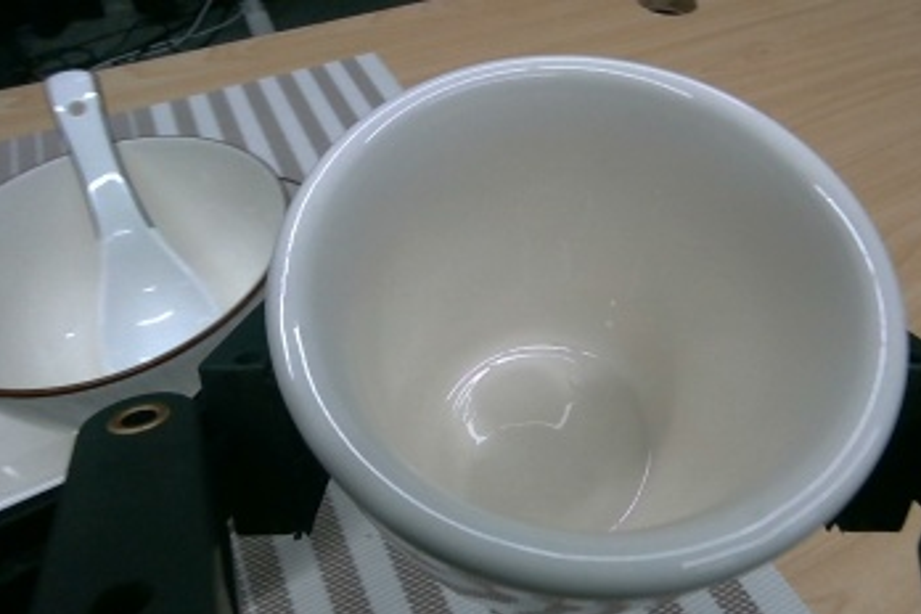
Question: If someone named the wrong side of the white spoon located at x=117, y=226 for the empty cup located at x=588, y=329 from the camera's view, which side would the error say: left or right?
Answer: left

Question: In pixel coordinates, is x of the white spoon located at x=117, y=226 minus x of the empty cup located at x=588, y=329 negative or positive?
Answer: negative

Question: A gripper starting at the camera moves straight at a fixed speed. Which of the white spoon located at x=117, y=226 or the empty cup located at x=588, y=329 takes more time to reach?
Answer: the white spoon

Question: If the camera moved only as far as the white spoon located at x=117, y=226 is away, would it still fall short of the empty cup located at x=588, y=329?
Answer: no

